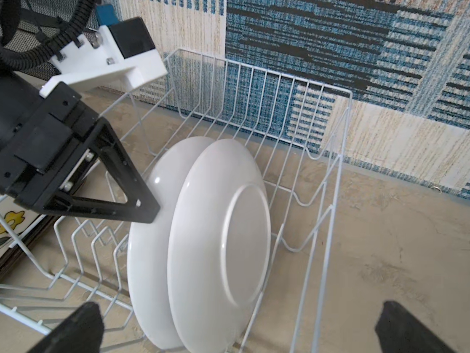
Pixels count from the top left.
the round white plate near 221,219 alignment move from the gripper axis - 1.9 centimetres left, 6.7 centimetres down
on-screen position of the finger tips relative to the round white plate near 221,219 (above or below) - below
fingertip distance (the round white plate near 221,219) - 15.5 centimetres
